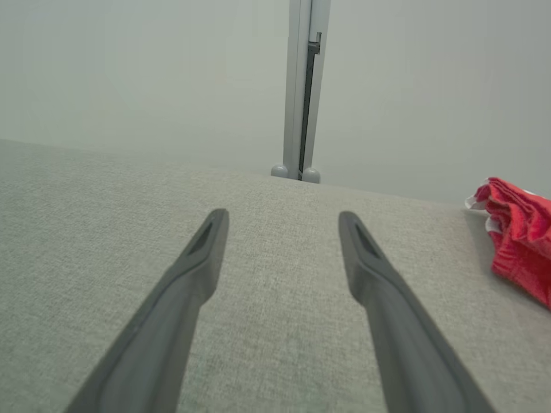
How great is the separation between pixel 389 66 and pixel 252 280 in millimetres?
455

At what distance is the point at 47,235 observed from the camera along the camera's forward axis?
20.8 centimetres

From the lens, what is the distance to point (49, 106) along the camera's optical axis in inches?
28.09

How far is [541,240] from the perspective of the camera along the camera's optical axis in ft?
0.486

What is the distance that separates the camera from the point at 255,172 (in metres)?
0.635

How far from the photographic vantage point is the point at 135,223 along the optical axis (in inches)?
8.79

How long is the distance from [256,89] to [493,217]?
17.68 inches

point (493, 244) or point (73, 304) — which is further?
point (493, 244)

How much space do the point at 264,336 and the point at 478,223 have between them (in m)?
0.232

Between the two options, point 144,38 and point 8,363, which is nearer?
point 8,363

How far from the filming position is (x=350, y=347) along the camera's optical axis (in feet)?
0.464

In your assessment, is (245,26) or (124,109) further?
(124,109)

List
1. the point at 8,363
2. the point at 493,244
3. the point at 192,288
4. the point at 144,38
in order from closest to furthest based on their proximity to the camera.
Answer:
the point at 192,288
the point at 8,363
the point at 493,244
the point at 144,38

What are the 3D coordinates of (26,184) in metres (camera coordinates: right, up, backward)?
(-0.243, 0.021, -0.277)

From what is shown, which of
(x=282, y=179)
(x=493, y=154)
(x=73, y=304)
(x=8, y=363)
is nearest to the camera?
(x=8, y=363)

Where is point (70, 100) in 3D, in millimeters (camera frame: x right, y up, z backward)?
(-497, 257, -683)

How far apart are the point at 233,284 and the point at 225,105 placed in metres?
0.480

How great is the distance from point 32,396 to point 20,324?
4.4cm

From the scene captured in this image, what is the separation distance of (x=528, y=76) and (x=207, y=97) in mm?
565

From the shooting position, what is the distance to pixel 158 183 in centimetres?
29.1

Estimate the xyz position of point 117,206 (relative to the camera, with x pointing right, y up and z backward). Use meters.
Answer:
(-0.136, 0.001, -0.246)

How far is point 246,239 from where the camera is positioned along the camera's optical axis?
0.211 m

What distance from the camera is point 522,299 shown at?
17.1 centimetres
